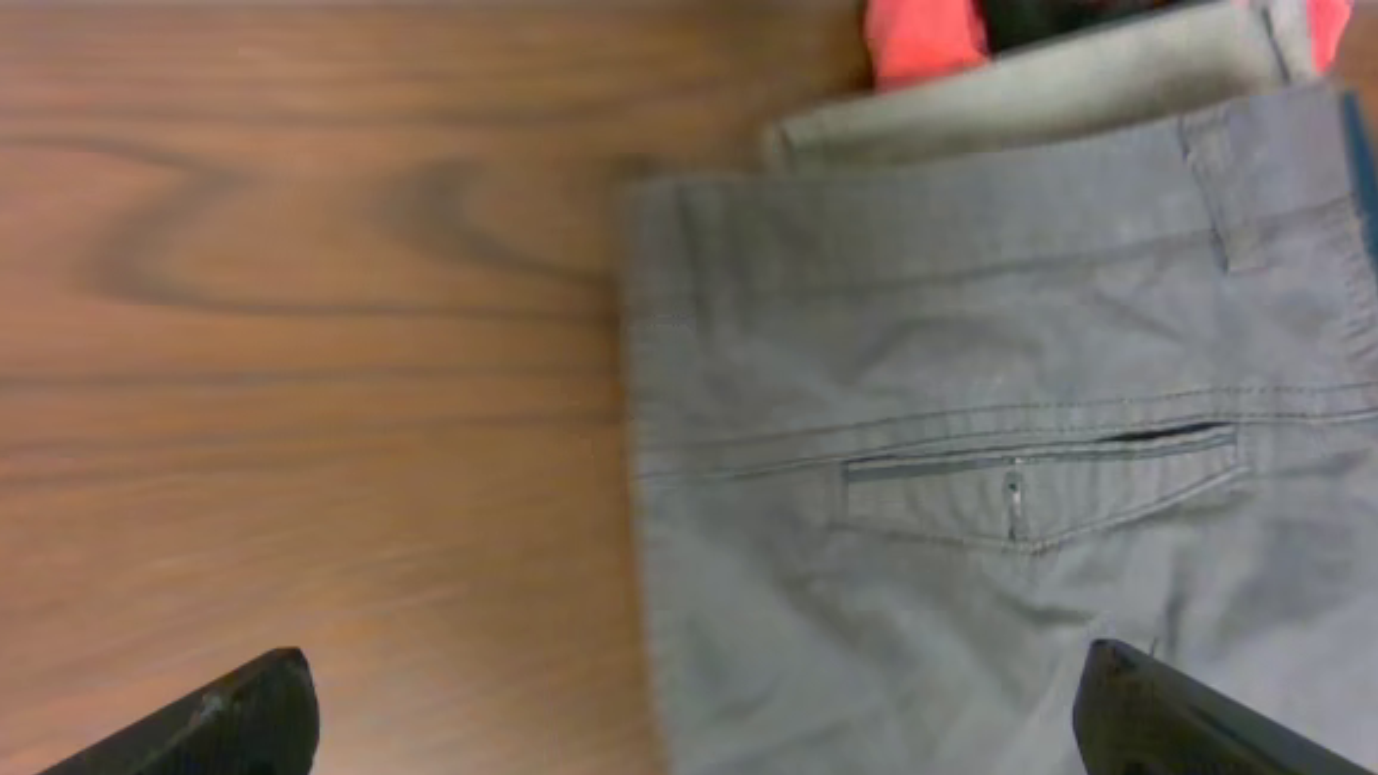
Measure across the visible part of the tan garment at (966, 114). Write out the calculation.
Actual span ≈ 16.7 cm
Opposite edges: (767, 164), (1269, 38)
Span in the image = sqrt((1269 - 767)^2 + (164 - 38)^2) = 518 px
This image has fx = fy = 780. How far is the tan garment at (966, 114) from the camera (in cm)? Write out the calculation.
Distance from the camera = focal length * actual span / span in the image = 780 * 16.7 / 518 = 25.1 cm
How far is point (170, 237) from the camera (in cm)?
23.6
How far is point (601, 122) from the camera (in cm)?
27.0
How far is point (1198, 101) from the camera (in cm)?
24.7
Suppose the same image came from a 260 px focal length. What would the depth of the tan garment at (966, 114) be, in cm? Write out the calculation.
Distance from the camera = focal length * actual span / span in the image = 260 * 16.7 / 518 = 8.4 cm
